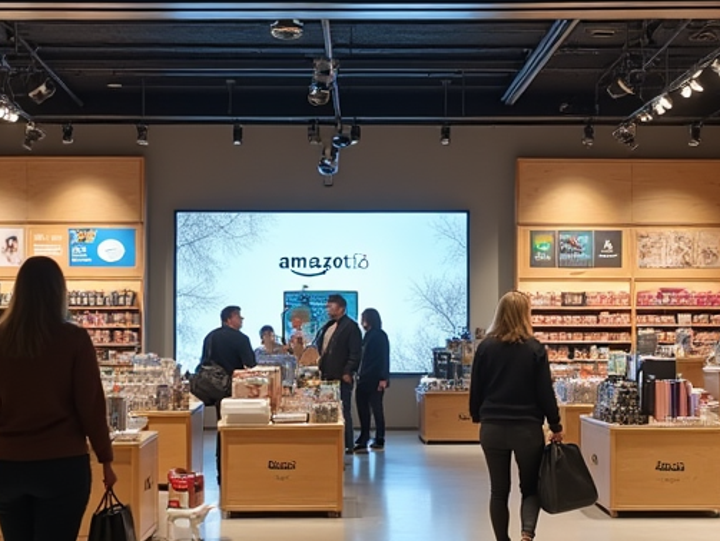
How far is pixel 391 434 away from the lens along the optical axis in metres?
15.3

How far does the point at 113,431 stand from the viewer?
24.0 feet

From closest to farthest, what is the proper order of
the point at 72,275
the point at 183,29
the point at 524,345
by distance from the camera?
the point at 524,345 < the point at 183,29 < the point at 72,275

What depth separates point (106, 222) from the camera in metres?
15.2

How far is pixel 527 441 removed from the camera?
6466 millimetres

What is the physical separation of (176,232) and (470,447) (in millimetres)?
4712

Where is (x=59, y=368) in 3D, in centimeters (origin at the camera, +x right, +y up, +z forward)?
(-104, -34, 420)

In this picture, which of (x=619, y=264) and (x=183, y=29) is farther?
(x=619, y=264)

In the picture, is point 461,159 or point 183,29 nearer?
point 183,29

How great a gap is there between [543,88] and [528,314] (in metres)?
9.53

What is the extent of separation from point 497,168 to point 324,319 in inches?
117

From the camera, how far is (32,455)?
415 centimetres

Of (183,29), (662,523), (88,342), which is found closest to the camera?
(88,342)

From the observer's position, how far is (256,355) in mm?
12097

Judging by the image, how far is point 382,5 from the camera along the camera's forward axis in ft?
16.4

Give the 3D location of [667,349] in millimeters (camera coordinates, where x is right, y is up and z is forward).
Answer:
(3708, -957, 14891)

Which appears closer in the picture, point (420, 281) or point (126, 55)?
point (126, 55)

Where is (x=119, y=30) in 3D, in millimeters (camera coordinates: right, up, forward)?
(-2453, 2447, 12382)

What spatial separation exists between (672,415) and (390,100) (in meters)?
7.78

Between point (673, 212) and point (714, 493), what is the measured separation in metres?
7.37

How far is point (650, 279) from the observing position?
1559 centimetres

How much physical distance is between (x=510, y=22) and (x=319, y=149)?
167 inches

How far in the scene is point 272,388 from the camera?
929 cm
